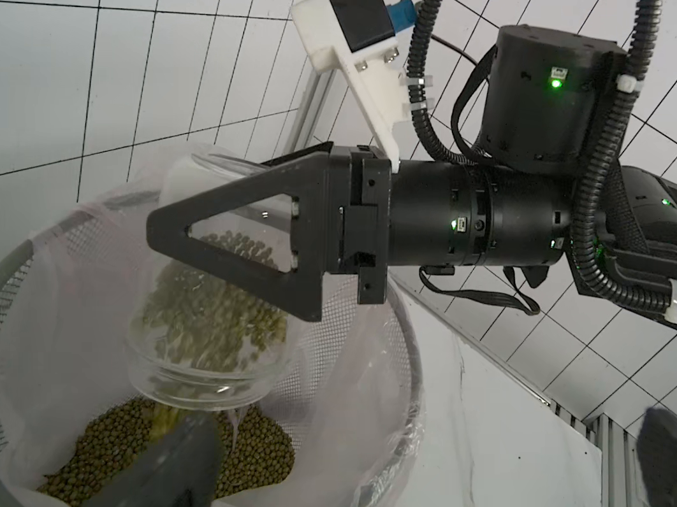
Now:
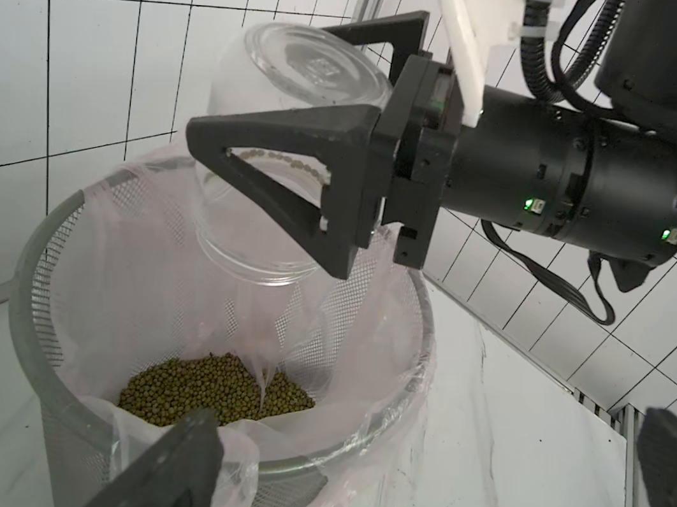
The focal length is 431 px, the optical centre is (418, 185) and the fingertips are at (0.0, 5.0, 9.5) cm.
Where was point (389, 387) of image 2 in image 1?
[378, 451]
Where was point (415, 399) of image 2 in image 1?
[406, 463]
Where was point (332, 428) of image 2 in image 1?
out of view
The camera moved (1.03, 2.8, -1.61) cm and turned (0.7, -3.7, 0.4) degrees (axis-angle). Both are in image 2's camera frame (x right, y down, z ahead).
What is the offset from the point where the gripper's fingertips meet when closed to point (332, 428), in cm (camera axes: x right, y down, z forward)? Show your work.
In image 1: out of view, so can't triangulate
Depth: about 21.5 cm
Right of the camera: about -4.3 cm
Down from the camera: about 11.4 cm
Offset = (right, down, depth) - fingertips = (-4.3, 11.4, 21.5) - (0.0, 5.0, 9.5) = (-4.3, 6.4, 12.0) cm
Between the fingers? no
